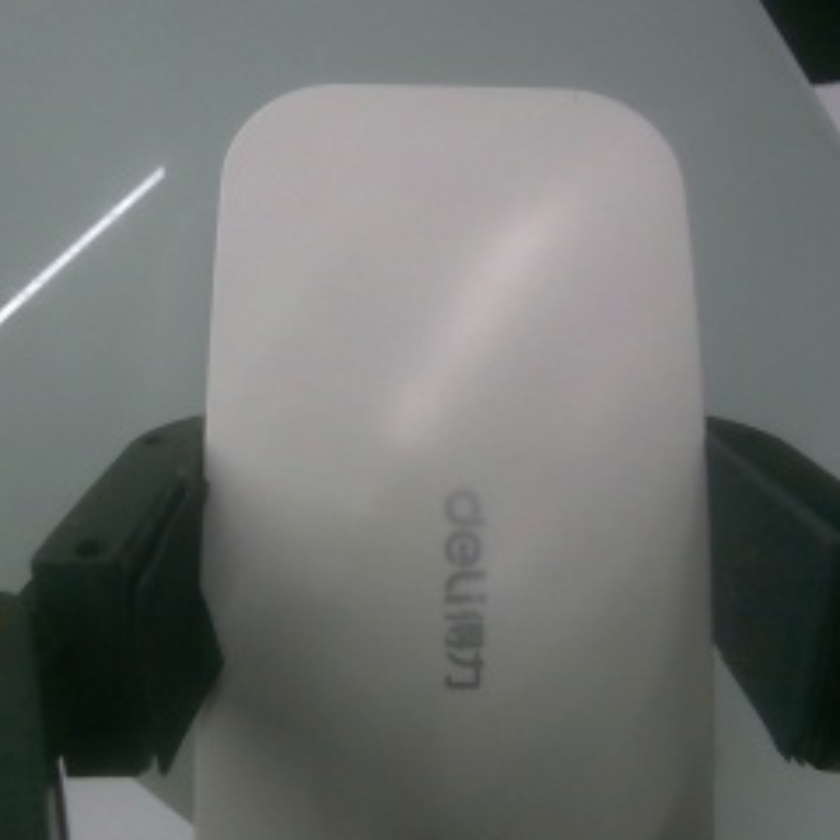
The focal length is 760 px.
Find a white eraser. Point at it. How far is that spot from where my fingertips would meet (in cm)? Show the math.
Where the fingertips would meet: at (439, 470), depth ≈ 11.4 cm
White eraser: at (460, 533), depth ≈ 8.6 cm
Forward = object depth − fingertip depth = 8.6 − 11.4 = -2.8 cm
Right of the fingertips ≈ 0.0 cm
Down from the fingertips ≈ 0.5 cm
Straight-line distance = √(forward² + right² + down²) = √((-2.8)² + 0.0² + 0.5²) = 2.8 cm
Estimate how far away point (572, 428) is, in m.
0.088
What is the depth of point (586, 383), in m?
0.089
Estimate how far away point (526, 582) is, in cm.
8.5
